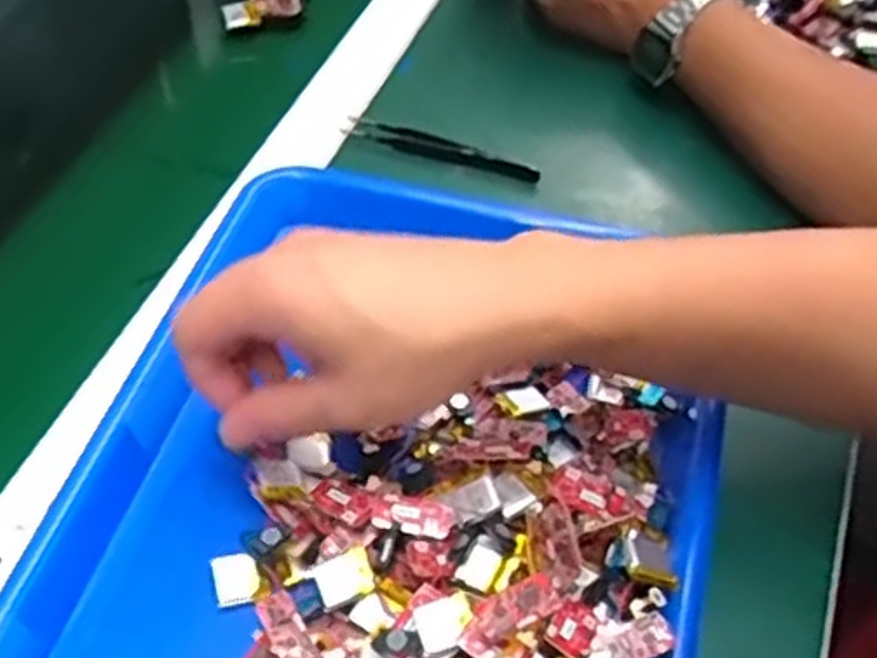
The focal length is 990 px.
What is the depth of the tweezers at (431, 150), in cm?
57.8
